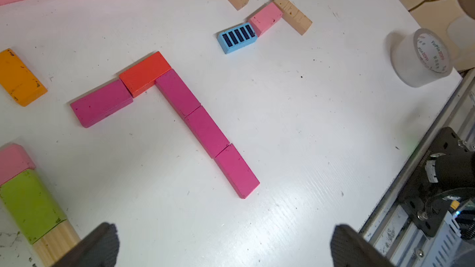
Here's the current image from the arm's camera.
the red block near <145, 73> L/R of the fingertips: left
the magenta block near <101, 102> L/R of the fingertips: left
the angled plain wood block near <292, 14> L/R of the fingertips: right
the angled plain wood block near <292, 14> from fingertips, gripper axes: right 11 cm, up 5 cm and forward 34 cm
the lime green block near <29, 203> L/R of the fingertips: left
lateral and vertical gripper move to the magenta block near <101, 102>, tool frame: left 14 cm and down 2 cm
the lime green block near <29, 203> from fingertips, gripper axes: left 19 cm, down 8 cm and forward 9 cm
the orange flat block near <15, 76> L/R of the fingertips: left
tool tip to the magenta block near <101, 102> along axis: 17 cm
